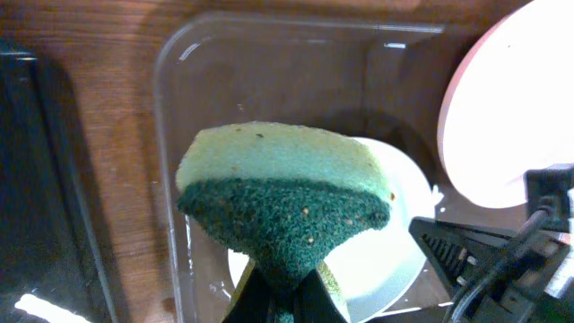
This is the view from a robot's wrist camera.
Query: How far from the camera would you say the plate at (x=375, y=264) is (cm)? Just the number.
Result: 29.0
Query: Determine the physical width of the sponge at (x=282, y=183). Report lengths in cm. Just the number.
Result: 4.5
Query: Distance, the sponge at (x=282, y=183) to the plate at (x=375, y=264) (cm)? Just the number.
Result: 25.8
